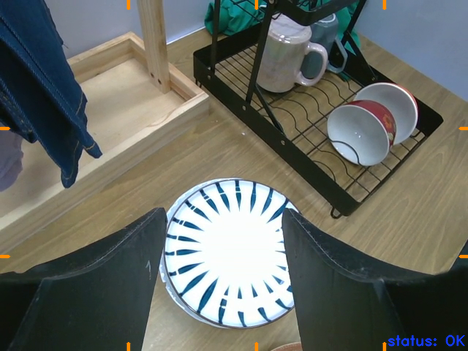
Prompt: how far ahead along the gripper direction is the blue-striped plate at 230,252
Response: 3.6 inches

